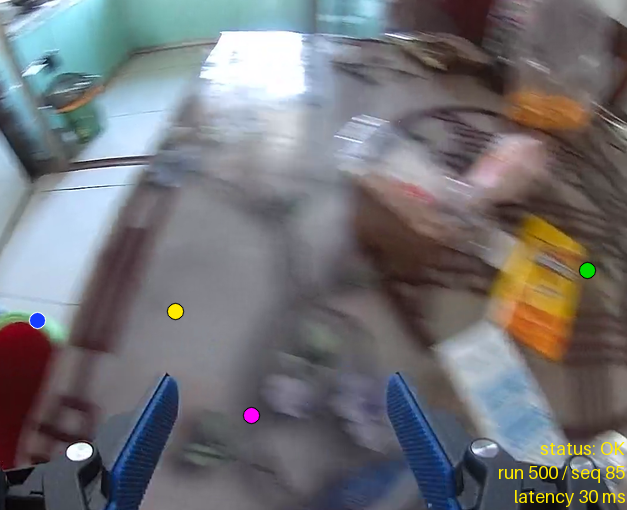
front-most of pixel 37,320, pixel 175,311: pixel 175,311
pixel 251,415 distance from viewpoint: 22.5 cm
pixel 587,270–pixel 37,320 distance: 61.1 cm
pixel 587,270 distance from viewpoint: 30.2 cm
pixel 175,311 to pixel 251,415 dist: 10.2 cm
